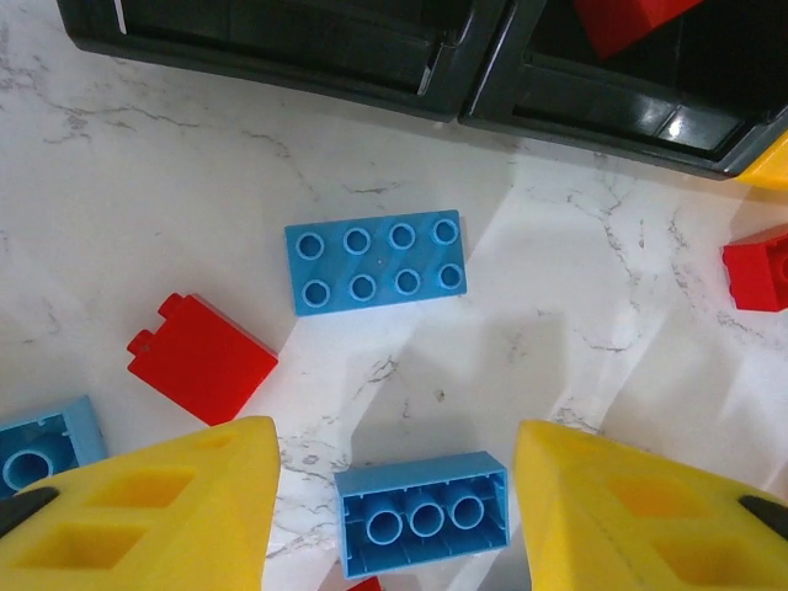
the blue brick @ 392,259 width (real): 3.0 cm
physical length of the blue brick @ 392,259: 6.2 cm
